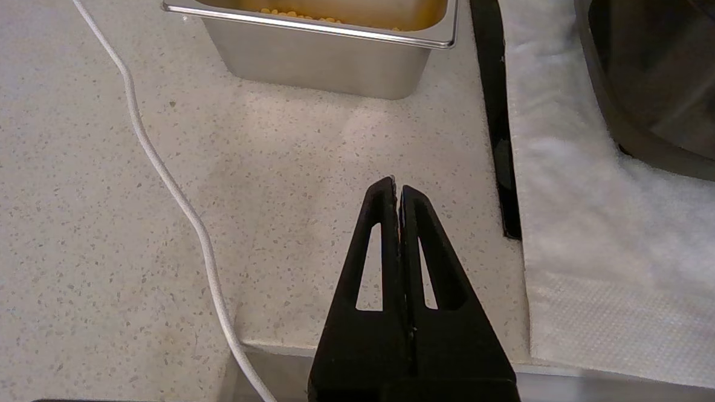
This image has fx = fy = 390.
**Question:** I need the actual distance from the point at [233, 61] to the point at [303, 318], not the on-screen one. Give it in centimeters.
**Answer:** Roughly 25.7 centimeters in a straight line.

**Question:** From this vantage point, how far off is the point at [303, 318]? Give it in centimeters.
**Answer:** Depth: 28.2 centimeters.

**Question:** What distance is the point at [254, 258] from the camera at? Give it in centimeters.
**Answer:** 30.5 centimeters.

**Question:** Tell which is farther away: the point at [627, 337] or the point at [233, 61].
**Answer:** The point at [233, 61] lies farther out.

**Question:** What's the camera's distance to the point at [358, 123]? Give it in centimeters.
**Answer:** It's roughly 39.5 centimeters from the lens.

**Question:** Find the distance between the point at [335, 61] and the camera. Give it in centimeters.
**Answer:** That's 36.1 centimeters.

